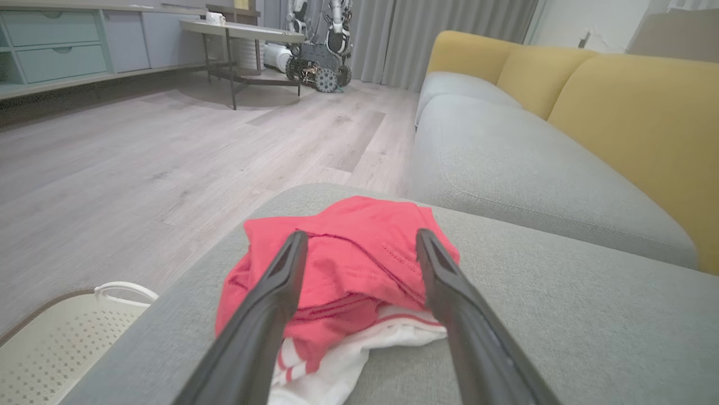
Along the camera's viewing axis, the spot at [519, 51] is 7 ft out.
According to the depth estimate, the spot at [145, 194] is 3 ft from the camera.
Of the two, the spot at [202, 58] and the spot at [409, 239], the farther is the spot at [202, 58].
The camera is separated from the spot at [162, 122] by 5 ft.
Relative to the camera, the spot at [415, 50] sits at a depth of 10 ft.
